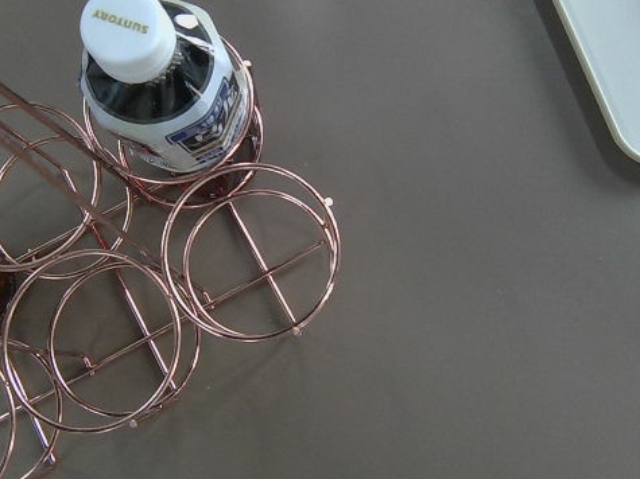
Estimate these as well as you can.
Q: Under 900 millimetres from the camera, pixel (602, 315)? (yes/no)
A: Yes.
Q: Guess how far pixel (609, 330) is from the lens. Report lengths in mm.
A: Approximately 414 millimetres.
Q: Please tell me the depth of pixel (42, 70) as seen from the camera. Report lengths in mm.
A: Approximately 431 millimetres.
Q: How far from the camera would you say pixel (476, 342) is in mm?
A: Approximately 410 millimetres.
